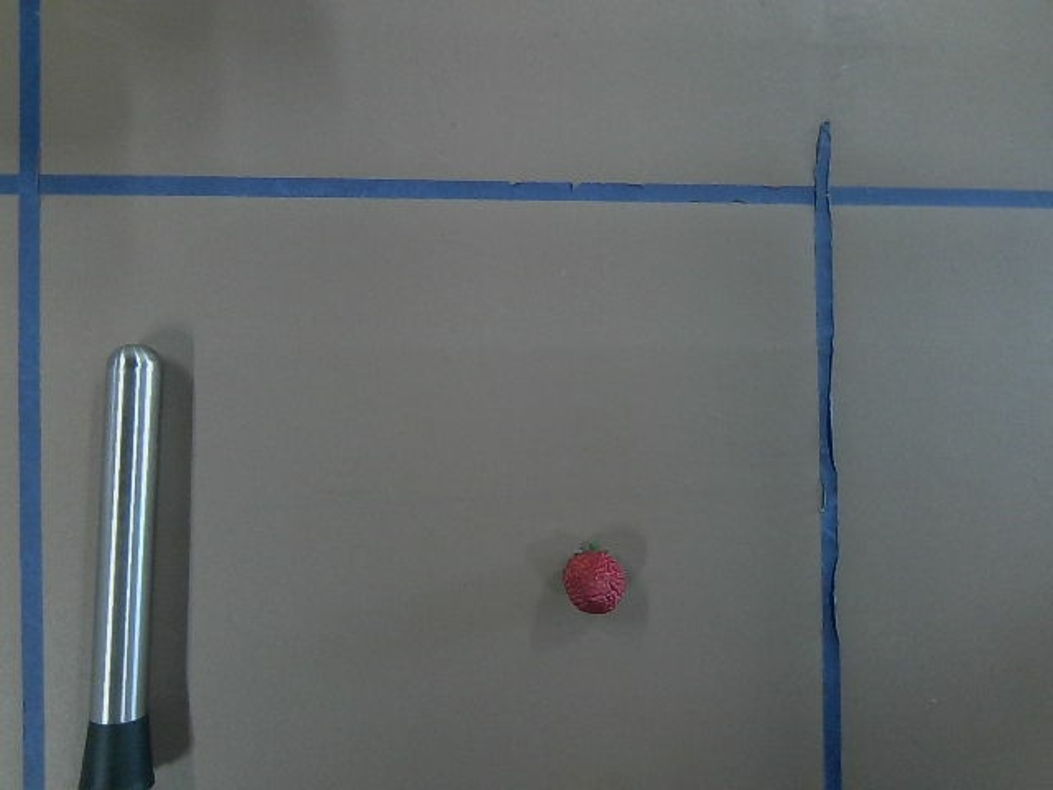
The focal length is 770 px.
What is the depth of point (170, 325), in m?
0.372
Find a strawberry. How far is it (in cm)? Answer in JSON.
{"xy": [594, 576], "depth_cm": 36.3}
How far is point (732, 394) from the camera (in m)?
0.401
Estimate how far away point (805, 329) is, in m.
0.406
